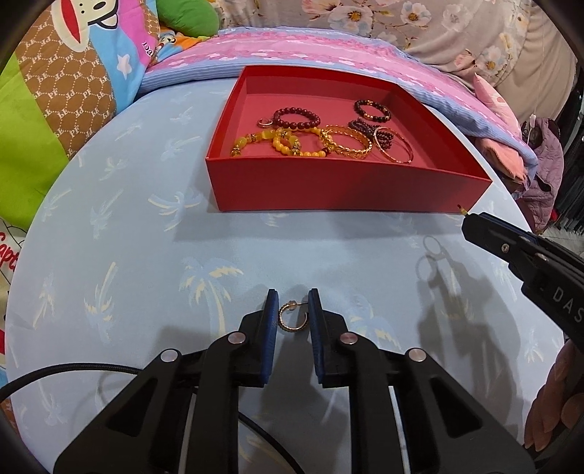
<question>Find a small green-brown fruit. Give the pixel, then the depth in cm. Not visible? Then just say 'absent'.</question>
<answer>absent</answer>
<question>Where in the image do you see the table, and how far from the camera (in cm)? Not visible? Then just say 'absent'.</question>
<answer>127,256, 13 cm</answer>
